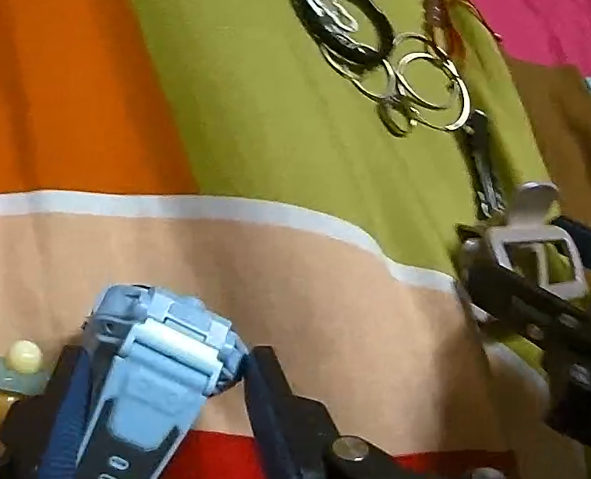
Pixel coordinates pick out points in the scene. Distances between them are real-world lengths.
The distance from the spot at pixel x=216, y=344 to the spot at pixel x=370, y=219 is 10cm.
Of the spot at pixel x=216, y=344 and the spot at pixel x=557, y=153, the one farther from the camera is the spot at pixel x=557, y=153.
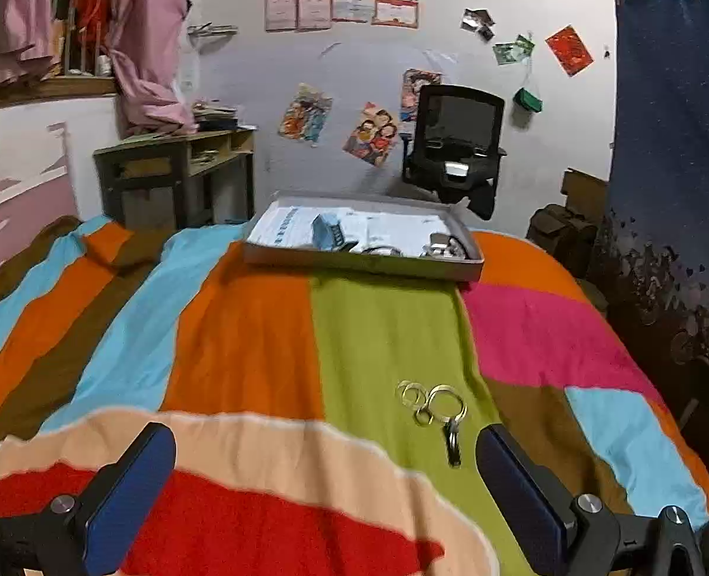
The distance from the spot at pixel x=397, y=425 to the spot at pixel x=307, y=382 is 11cm.
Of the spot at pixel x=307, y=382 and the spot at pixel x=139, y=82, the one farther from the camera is the spot at pixel x=139, y=82.
